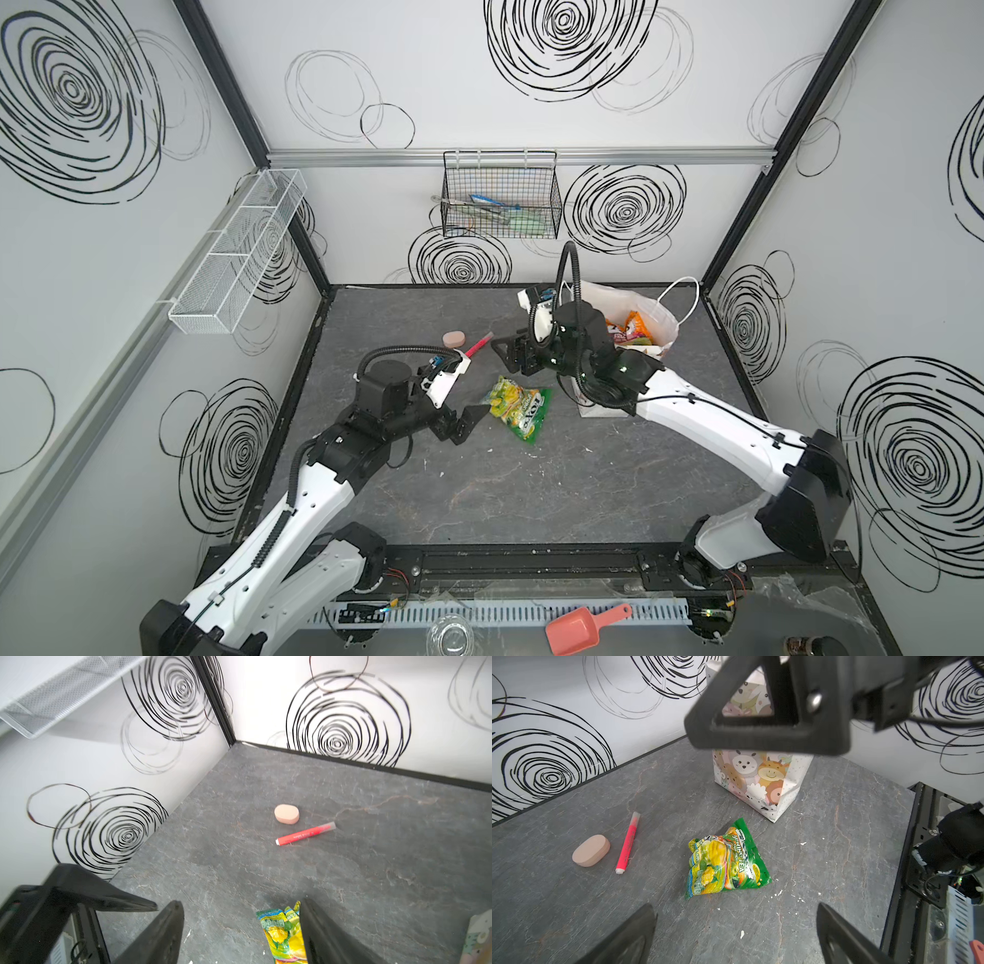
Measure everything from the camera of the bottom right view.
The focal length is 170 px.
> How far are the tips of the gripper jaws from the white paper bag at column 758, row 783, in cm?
about 29.5 cm
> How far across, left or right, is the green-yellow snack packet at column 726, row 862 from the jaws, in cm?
1.7 cm to the left
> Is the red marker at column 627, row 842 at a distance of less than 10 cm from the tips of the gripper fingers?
nope
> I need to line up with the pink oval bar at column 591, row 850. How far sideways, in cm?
27.6 cm to the left
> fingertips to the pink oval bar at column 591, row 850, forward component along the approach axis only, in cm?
about 19.9 cm
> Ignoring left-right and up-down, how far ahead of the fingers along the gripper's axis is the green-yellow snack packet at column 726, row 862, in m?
about 0.168 m
